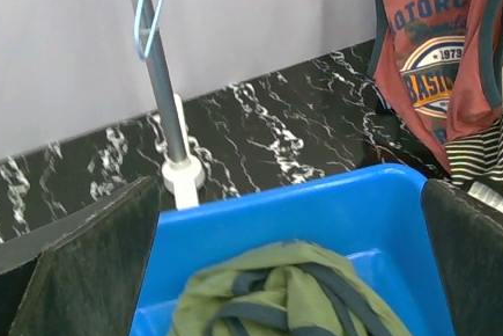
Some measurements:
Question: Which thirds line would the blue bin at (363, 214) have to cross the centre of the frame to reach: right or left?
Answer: Left.

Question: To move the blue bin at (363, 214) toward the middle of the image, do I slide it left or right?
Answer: Left.

